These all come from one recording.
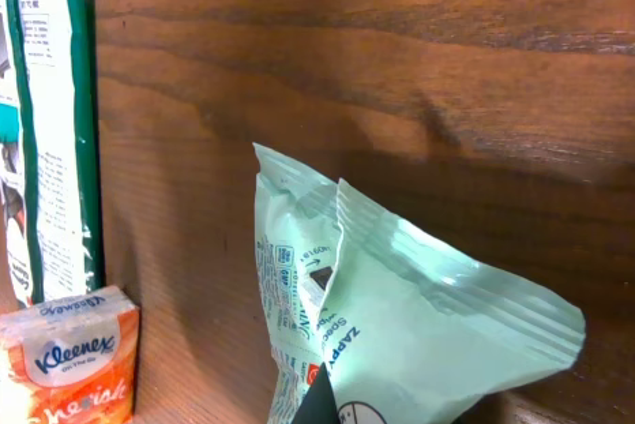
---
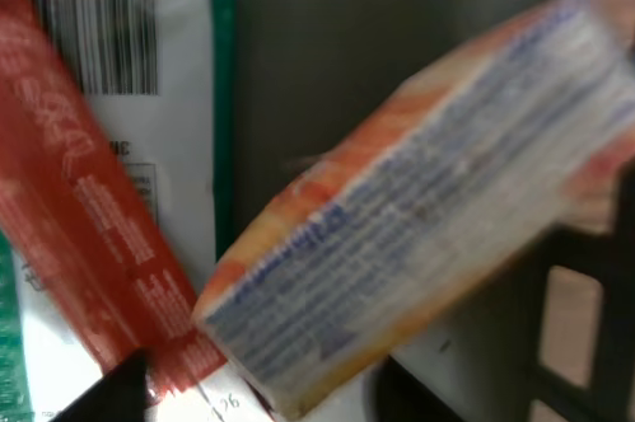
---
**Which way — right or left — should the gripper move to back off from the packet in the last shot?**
left

